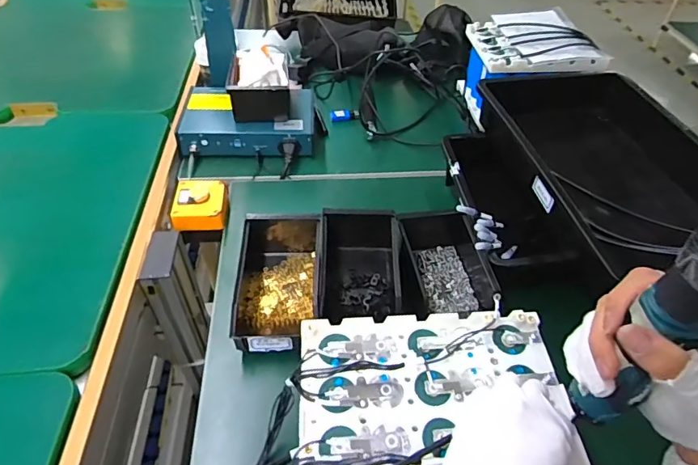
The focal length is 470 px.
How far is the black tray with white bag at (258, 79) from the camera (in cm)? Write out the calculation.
Endpoints: (262, 45), (262, 122)
True span ≈ 13.9 cm
Span in the image = 122 − 45 = 77 px
Depth = focal length × true span / span in the image = 470 × 13.9 / 77 = 84.8 cm
